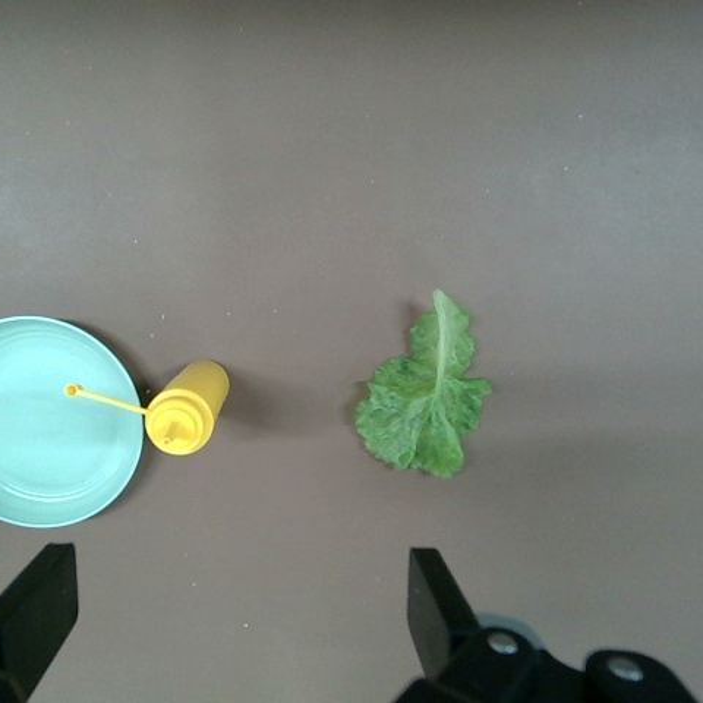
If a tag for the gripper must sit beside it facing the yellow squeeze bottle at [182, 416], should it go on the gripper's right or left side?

left

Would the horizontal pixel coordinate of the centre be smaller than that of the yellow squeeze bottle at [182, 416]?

no

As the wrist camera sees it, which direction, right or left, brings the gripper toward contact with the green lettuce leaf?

right

